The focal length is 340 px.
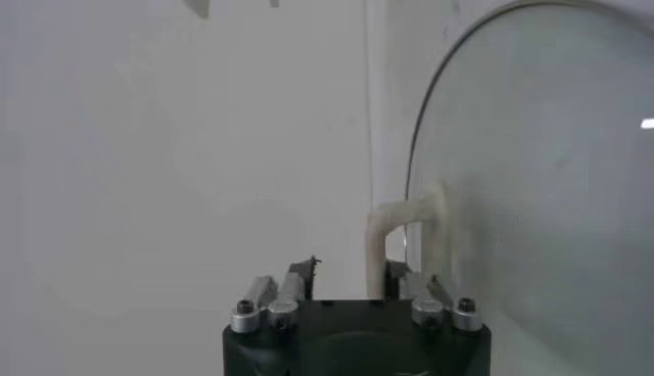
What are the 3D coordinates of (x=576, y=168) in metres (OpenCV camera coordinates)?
(0.100, -0.009, 0.134)

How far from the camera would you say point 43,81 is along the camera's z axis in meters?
0.468

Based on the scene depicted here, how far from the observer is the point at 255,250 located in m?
0.525

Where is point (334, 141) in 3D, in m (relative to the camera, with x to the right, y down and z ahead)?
(0.009, -0.074, 0.525)

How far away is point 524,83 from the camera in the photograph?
16.2 centimetres

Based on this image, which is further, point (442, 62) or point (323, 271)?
point (323, 271)

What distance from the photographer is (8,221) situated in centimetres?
47.9

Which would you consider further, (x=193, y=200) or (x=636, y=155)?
(x=193, y=200)

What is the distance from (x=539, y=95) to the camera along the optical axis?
0.503ft

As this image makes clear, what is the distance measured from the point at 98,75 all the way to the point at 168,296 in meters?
0.341

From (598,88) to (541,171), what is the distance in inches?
1.68

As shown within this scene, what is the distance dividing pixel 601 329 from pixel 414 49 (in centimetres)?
25.9

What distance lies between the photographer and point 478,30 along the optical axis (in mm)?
200

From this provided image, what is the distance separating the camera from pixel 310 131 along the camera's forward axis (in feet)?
1.704

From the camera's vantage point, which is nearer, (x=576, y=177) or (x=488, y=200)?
(x=576, y=177)

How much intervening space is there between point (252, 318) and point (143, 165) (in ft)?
1.423

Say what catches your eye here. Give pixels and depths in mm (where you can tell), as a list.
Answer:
- cover (552, 183): 148 mm
- handle (410, 221)

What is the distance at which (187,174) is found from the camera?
504 millimetres
